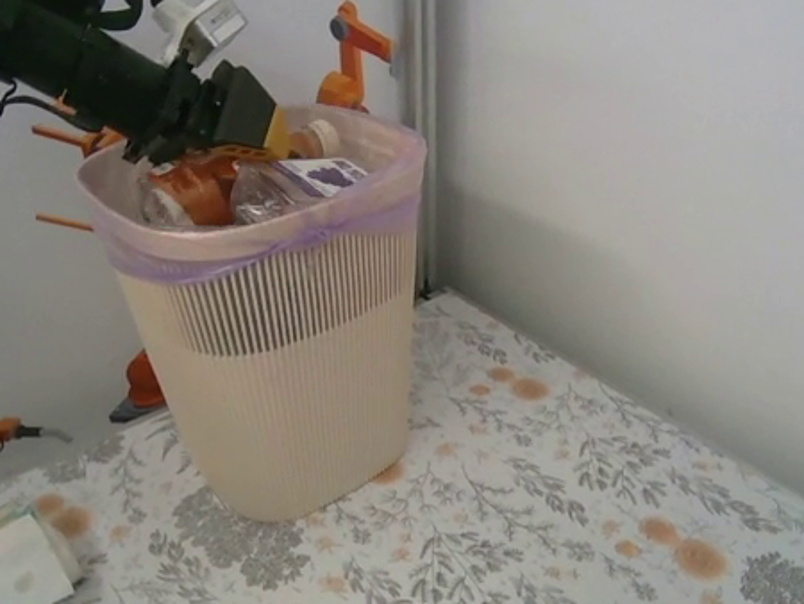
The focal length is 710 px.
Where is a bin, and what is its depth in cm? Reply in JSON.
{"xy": [276, 324], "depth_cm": 51.0}
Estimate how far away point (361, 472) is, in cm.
66.9
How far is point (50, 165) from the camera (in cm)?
67.9
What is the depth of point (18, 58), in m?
0.412
